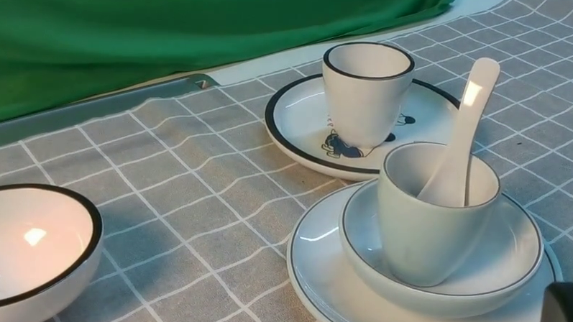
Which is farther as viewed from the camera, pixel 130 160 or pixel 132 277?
pixel 130 160

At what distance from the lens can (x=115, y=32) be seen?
648mm

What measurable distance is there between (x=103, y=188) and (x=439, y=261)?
0.273m

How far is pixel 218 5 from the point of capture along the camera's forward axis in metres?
0.698

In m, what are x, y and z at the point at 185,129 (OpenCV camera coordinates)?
(-0.091, -0.029, 0.601)

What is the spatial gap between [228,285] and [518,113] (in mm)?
365

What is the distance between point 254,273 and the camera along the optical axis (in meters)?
0.444

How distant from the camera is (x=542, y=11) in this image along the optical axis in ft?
2.875

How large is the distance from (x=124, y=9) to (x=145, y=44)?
40mm

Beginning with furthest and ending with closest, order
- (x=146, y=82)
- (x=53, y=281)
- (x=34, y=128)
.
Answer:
(x=146, y=82)
(x=34, y=128)
(x=53, y=281)

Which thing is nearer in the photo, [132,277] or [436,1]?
[132,277]

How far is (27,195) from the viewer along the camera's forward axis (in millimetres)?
439

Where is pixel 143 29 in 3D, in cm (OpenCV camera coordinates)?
(-14.1, -13.0, 66.2)

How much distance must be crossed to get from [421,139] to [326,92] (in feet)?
0.337

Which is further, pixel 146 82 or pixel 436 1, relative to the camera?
pixel 436 1

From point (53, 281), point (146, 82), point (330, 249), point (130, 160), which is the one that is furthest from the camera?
point (146, 82)

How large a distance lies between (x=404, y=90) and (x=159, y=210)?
219 millimetres

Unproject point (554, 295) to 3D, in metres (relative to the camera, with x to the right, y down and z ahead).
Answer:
(0.045, 0.023, 0.107)

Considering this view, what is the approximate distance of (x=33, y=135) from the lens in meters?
0.594

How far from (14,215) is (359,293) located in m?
0.228

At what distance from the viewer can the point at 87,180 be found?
1.755ft

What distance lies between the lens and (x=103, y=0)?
2.064 feet

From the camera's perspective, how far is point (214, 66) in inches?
28.14
